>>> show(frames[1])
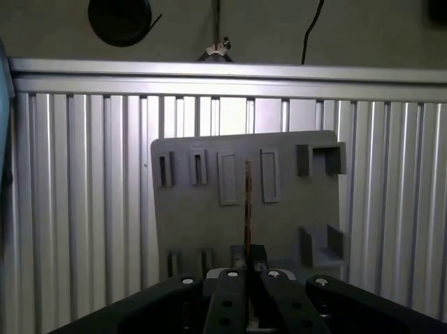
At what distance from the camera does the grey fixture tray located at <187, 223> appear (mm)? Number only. 304
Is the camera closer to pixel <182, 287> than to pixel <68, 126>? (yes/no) yes
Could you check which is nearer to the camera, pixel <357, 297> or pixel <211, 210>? pixel <357, 297>
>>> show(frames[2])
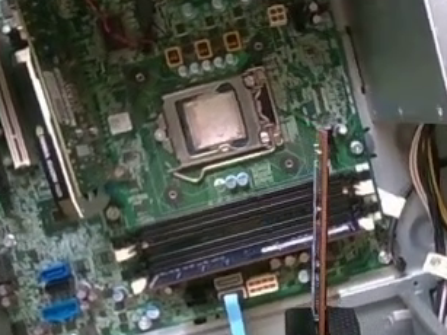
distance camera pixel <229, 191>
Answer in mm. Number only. 363
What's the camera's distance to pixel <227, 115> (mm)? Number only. 354
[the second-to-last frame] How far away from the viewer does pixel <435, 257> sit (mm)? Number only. 327
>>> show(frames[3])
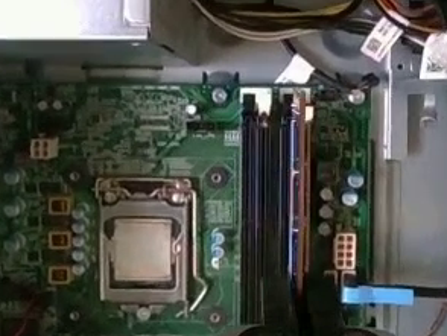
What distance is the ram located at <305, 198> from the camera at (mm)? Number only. 305
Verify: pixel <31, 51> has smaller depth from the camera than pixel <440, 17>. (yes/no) yes
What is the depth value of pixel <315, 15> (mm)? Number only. 311
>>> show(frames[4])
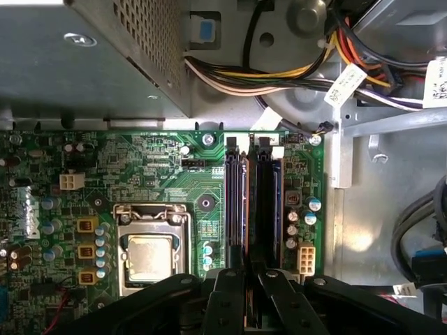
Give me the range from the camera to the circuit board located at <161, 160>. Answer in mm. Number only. 189
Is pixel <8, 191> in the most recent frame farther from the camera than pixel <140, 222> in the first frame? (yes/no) no
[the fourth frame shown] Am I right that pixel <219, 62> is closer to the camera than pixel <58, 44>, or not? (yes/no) no
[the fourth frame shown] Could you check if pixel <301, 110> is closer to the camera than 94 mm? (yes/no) no
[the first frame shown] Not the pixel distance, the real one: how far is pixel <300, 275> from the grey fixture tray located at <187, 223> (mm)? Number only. 140
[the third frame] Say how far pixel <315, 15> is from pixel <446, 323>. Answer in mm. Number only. 186
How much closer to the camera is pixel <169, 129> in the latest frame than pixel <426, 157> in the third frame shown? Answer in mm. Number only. 140
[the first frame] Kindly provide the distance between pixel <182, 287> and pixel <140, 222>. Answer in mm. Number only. 222
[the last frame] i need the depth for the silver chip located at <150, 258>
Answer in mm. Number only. 188
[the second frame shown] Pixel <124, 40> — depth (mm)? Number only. 351
